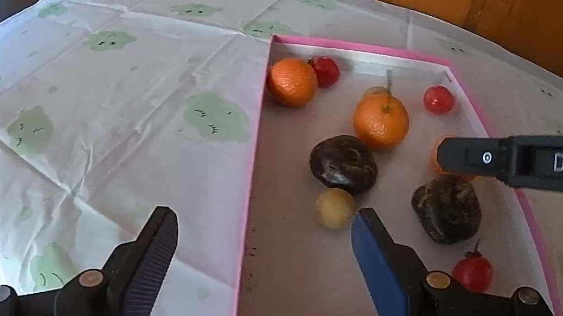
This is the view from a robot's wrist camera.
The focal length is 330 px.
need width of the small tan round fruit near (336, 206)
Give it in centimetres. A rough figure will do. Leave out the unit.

2

